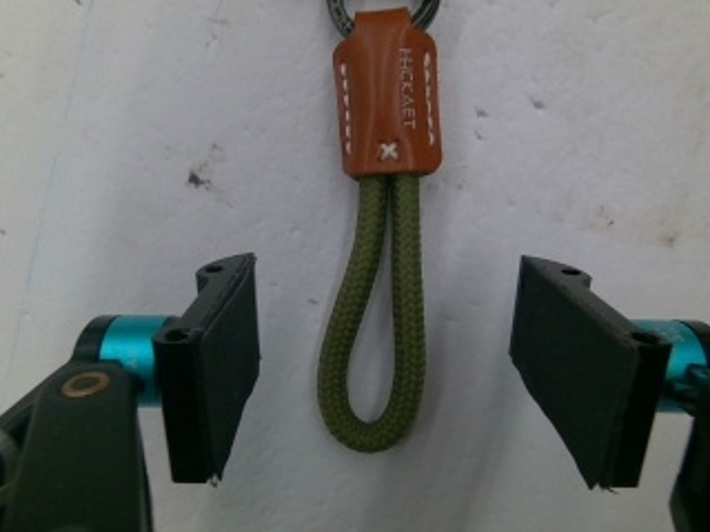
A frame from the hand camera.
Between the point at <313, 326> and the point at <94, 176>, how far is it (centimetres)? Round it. around 7 centimeters
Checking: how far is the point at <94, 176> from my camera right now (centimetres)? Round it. around 13 centimeters
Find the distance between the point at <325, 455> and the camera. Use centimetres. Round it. around 13 centimeters
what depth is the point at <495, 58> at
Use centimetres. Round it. around 12 centimeters
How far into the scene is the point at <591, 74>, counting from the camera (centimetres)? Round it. around 12 centimeters
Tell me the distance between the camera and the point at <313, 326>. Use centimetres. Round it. around 13 centimeters
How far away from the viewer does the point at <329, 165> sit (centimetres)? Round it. around 12 centimeters
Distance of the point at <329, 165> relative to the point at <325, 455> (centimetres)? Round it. around 8 centimeters
